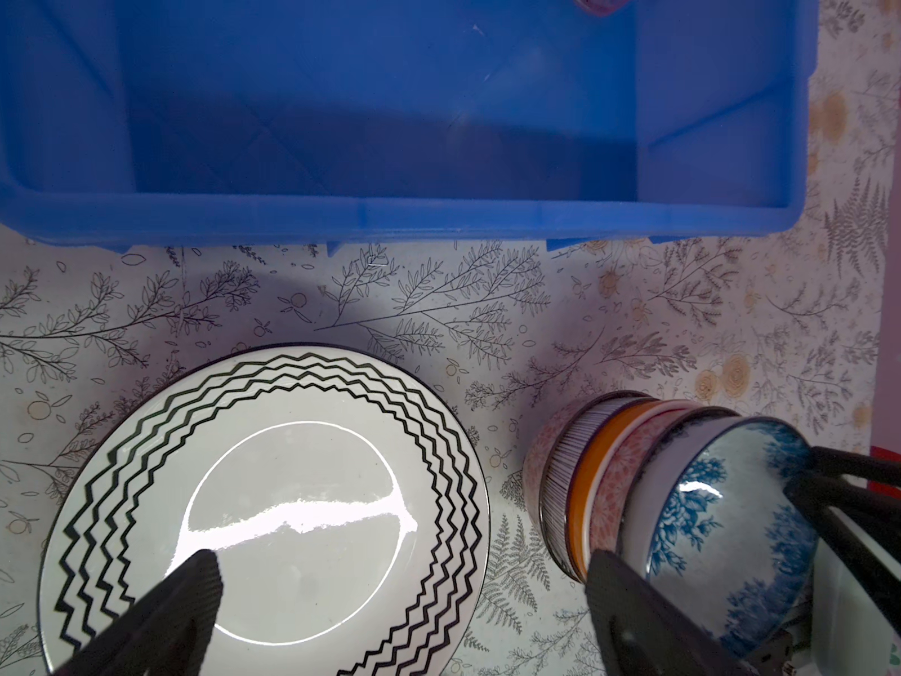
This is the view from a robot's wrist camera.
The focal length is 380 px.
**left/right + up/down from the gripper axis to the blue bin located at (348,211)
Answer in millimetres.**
It's 19 mm to the left and 70 mm up.

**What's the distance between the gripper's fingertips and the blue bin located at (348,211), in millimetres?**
That's about 106 mm.

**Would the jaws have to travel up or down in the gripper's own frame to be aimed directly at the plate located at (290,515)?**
To aim directly at the plate located at (290,515), the end effector must shift, in its own frame, down.

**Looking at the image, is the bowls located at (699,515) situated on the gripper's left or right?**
Easy: right.

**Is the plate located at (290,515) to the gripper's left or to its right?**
Easy: left.

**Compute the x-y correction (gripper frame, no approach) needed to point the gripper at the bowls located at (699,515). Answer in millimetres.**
The alignment correction needed for the bowls located at (699,515) in gripper coordinates is 171 mm to the right and 87 mm down.

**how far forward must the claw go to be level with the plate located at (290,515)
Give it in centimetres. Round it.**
Looks like 9 cm.

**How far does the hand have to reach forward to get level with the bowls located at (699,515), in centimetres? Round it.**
About 9 cm along the axis.

